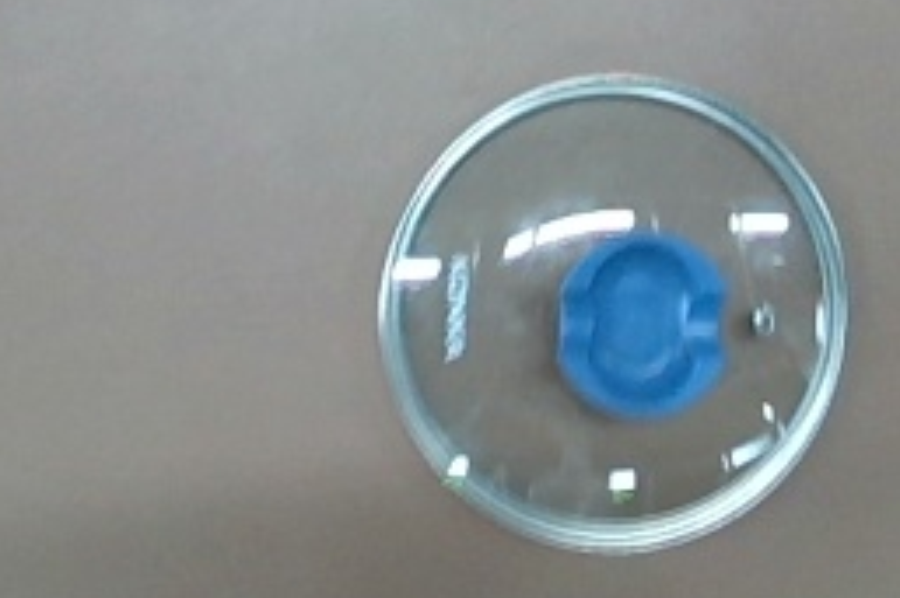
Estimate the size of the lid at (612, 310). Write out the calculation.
Real span ≈ 17.4 cm
Edge pixels: (612, 78), (612, 550)
Span in pixels = 550 - 78 = 472 px
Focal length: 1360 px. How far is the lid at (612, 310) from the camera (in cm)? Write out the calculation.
Distance from the camera = focal length · real span / span in pixels = 1360 · 17.4 / 472 = 50.1 cm
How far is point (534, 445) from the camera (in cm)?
49.9
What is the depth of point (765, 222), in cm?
50.6
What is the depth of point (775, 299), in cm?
50.5
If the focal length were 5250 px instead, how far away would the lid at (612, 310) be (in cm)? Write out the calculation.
Distance from the camera = focal length · real span / span in pixels = 5250 · 17.4 / 472 = 193.5 cm
